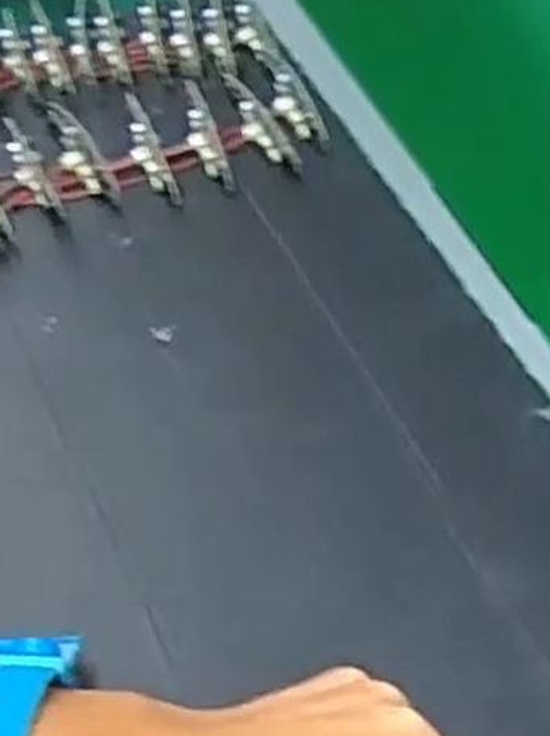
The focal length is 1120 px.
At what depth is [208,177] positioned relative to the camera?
22.05 inches

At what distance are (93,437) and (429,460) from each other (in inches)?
5.54

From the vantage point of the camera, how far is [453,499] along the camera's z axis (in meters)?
0.459

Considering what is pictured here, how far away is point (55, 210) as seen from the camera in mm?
539

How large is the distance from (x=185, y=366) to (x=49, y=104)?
16.1cm

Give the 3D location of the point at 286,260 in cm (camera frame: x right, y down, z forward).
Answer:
(0.5, -4.9, 52.5)

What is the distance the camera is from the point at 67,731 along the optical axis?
0.344 metres

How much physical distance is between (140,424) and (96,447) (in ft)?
0.070

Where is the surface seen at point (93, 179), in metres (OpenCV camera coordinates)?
(-0.087, -0.089, 0.543)

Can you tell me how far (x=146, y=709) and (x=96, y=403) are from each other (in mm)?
155

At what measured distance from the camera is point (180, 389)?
0.484 m

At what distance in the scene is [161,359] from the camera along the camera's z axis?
1.620ft

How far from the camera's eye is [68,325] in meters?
0.499

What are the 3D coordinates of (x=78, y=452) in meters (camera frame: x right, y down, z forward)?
(-0.080, 0.035, 0.460)

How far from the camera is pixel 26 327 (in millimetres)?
495

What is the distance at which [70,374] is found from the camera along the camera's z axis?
1.581 ft
